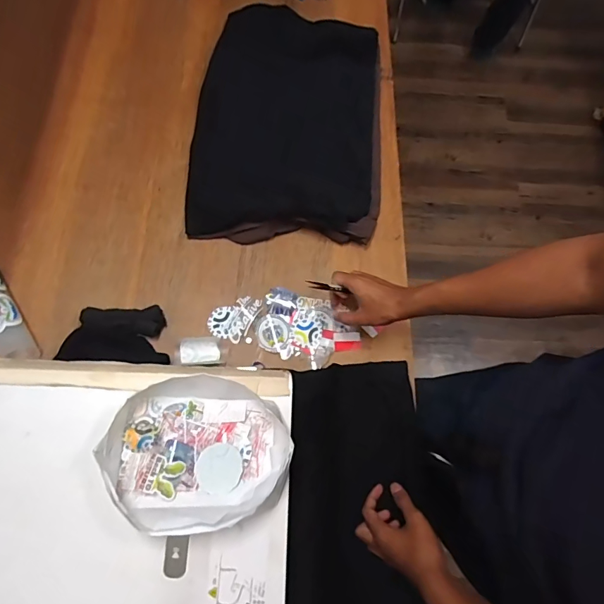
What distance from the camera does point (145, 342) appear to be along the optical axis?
0.702 metres

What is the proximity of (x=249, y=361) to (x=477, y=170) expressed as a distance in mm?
1524

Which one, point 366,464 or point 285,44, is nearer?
point 366,464

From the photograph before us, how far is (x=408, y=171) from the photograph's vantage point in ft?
5.850

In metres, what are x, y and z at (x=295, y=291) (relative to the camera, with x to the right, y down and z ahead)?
(-0.011, -0.018, 0.753)

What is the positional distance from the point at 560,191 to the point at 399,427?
160.8 centimetres

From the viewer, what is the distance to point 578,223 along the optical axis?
1757 millimetres

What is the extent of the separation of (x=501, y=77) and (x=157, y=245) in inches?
74.99

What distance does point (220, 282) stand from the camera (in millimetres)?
744

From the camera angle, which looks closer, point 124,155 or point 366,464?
point 366,464

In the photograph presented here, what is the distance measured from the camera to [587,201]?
177.7 centimetres

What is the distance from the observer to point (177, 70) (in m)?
0.923

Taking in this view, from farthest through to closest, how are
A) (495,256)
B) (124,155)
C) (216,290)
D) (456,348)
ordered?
(495,256)
(456,348)
(124,155)
(216,290)

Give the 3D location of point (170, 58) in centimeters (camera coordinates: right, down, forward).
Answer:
(-28.1, -52.3, 92.8)

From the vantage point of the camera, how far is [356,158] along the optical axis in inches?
32.71

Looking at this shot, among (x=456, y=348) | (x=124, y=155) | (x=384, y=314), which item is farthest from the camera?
(x=456, y=348)

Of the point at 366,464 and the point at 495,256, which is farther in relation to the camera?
the point at 495,256

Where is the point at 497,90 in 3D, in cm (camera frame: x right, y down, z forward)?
(89.3, -96.1, 193.4)

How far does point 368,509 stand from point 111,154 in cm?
77.7

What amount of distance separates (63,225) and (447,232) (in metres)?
1.380

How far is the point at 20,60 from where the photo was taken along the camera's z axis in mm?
930

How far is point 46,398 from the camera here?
20.33 inches

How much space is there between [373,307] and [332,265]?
0.520 feet
